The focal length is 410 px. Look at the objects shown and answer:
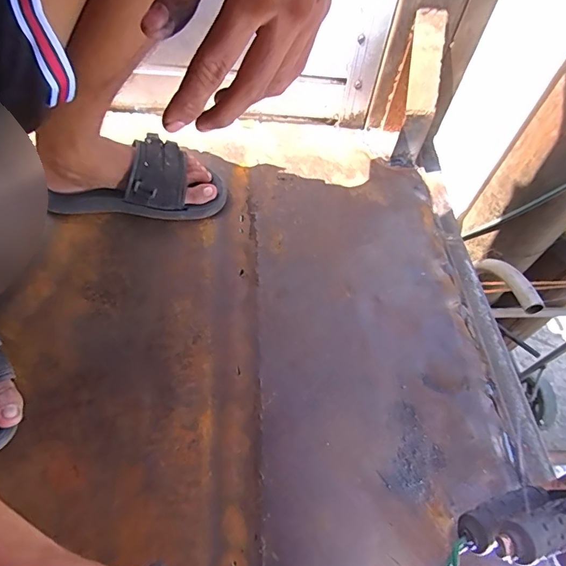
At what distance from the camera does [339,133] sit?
0.798 meters

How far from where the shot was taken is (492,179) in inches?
37.18

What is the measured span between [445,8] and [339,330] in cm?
50.3

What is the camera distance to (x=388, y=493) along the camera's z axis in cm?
42.7

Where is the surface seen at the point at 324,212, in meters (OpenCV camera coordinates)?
(0.066, -0.110, 0.666)

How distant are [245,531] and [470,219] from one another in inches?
34.80

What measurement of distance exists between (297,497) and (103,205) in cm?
47.5

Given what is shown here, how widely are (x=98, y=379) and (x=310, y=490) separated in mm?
267

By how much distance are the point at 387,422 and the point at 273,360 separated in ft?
0.501

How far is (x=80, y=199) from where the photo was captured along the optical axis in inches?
23.87

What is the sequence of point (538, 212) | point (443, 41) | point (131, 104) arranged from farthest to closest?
1. point (538, 212)
2. point (131, 104)
3. point (443, 41)

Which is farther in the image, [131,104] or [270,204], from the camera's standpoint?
[131,104]

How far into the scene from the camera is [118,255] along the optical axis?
1.891ft

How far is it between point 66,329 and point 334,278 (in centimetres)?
35.1

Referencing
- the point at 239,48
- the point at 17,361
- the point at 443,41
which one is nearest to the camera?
the point at 239,48

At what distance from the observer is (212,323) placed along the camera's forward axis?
524 millimetres

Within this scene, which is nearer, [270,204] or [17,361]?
[17,361]

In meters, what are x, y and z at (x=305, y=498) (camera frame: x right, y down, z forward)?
(0.023, 0.221, 0.411)

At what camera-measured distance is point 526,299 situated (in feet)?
2.549

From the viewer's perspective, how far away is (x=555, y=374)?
1.834m

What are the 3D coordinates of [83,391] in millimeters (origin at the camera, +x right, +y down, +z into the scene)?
(-225, 123, 459)

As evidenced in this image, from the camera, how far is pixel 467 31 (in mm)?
670

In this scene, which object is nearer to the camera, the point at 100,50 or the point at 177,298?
the point at 100,50
